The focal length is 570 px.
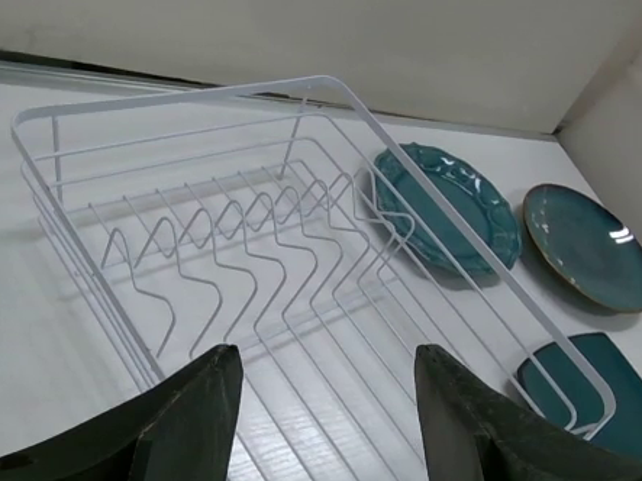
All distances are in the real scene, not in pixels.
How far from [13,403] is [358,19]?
1.803 feet

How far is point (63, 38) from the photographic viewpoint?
0.599m

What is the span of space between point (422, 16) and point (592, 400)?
0.495 meters

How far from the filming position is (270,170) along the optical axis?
0.630 m

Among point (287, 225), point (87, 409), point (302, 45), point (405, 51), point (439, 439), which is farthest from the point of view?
point (405, 51)

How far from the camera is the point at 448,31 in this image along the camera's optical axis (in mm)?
756

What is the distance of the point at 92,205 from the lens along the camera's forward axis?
1.665 feet

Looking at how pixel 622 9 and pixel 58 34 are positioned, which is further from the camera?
pixel 622 9

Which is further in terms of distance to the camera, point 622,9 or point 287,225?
point 622,9

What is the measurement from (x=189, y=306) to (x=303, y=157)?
256 mm

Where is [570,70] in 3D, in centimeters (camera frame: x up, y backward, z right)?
(26.6, -89.4, 39.1)

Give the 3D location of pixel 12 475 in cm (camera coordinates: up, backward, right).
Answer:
(-2.7, -6.3, -3.5)

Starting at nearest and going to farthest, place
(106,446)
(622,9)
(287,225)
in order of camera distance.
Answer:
(106,446) < (287,225) < (622,9)

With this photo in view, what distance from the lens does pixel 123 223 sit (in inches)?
20.05

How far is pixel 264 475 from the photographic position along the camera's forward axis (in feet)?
1.321

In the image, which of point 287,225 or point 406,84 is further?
point 406,84

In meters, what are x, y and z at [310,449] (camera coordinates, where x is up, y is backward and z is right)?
(-0.164, -0.431, -0.008)

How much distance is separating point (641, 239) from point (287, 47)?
24.27 inches

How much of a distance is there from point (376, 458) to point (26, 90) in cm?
47.4

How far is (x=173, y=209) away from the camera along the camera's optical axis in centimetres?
54.1

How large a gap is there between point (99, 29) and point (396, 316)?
1.371ft

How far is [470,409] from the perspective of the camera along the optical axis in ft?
0.306

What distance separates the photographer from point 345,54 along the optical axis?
2.391 feet
